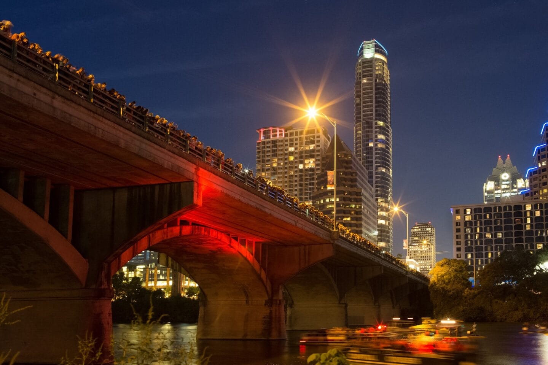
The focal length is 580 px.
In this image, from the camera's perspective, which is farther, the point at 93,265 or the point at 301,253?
the point at 301,253

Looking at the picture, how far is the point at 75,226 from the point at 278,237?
78.7 feet

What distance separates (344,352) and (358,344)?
3.45 feet

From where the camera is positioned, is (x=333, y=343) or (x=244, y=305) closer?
(x=333, y=343)

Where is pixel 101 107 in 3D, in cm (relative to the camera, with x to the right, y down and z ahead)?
(-716, -311, 2406)

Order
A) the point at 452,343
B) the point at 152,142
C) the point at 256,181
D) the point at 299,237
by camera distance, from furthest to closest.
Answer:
1. the point at 299,237
2. the point at 256,181
3. the point at 452,343
4. the point at 152,142

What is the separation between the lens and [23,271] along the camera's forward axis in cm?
2928

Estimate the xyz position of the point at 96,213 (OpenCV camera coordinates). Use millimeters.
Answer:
(-9466, 1678, 30922)

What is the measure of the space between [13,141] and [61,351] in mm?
11283

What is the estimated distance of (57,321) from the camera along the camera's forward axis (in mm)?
28938

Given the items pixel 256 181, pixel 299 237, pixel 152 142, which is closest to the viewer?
pixel 152 142

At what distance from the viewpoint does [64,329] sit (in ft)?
94.0

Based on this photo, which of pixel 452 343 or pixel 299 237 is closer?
pixel 452 343

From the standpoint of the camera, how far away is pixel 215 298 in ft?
186

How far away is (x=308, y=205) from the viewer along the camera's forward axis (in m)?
54.4

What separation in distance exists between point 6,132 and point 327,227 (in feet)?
127

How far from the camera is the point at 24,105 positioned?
19297 millimetres

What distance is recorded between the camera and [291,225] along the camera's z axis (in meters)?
45.6

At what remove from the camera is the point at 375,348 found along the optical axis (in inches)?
1342

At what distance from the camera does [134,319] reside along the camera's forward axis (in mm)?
9758

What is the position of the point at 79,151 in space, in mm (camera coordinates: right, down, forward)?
(-8252, -1315, 24531)

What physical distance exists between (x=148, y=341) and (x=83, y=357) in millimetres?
1058

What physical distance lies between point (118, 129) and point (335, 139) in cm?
3892
